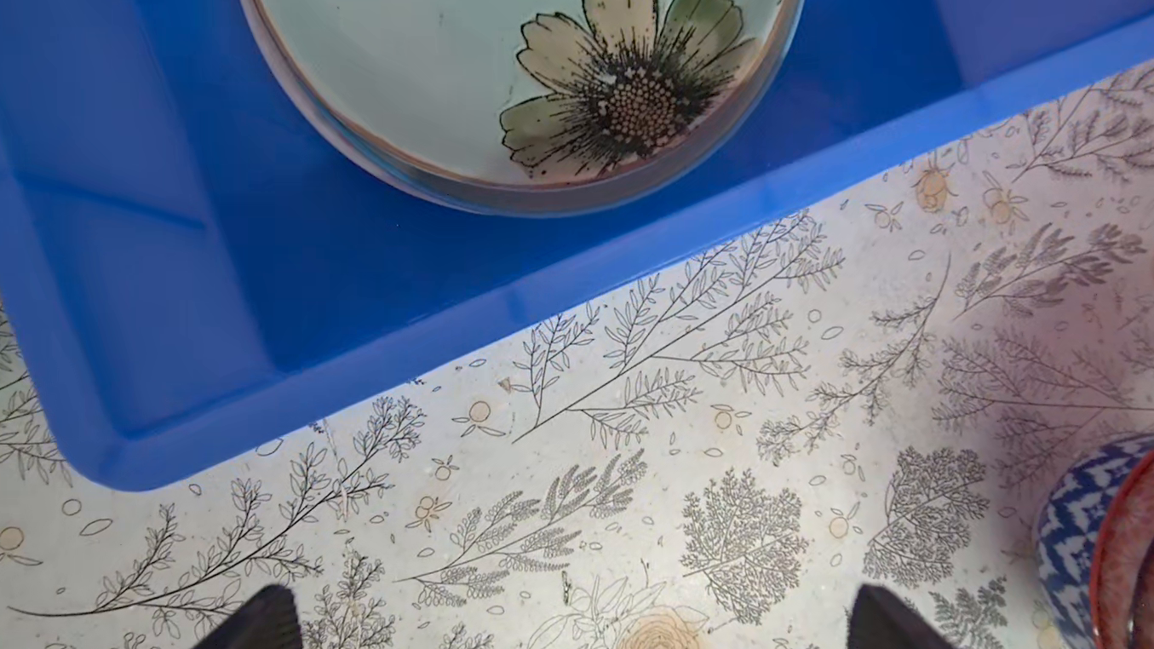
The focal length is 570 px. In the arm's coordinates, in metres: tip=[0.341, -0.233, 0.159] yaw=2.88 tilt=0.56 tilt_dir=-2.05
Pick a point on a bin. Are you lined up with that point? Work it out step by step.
Bin: at (94, 109)
Spot straight below the gripper: (524, 449)
Gap right in the image ≈ -0.134 m
Gap up in the image ≈ 0.109 m
Image right, in the arm's axes = (cos(yaw), sin(yaw)) = (cos(2.88), sin(2.88)) = (-0.966, 0.259)
Image up, in the arm's axes = (-sin(yaw), cos(yaw)) = (-0.259, -0.966)
Move = gap right × image right + gap up × image up = -0.134 × (-0.966, 0.259) + 0.109 × (-0.259, -0.966) = (0.101, -0.140) m
Target = tip + move = (0.341, -0.233) + (0.101, -0.140) = (0.442, -0.373) m
Distance to move = √(0.101² + (-0.140)²) = 0.173 m
Lined up (within 0.02 m)? 0.173 ≥ 0.02, so no
